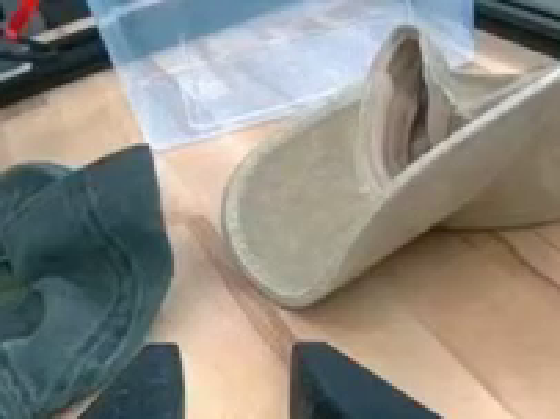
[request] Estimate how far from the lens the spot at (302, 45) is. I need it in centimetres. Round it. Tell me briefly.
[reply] 54 cm or so.
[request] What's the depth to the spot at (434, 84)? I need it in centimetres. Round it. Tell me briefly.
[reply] Maybe 47 cm.
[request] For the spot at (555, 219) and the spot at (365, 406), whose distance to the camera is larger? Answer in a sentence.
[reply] That's the spot at (555, 219).
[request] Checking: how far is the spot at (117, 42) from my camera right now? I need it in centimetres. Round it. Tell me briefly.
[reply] About 51 cm.
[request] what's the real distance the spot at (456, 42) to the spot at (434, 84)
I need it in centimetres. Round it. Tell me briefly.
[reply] Approximately 10 cm.
